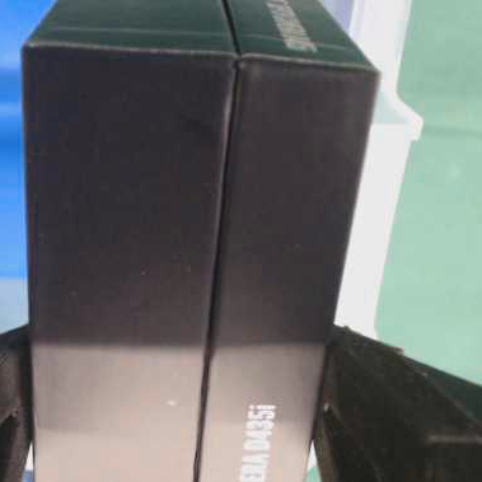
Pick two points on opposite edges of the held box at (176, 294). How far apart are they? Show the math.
Actual size ≈ 4.5 cm
Edge pixels: (29, 294), (337, 294)
Size in pixels = 337 - 29 = 308 px
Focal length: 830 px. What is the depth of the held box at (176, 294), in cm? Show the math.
Distance from the camera = focal length * actual size / size in pixels = 830 * 4.5 / 308 = 12.1 cm
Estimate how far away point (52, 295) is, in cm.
11.9
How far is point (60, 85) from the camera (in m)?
0.102
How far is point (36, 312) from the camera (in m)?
0.121
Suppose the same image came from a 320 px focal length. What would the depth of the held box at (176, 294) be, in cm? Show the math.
Distance from the camera = focal length * actual size / size in pixels = 320 * 4.5 / 308 = 4.7 cm
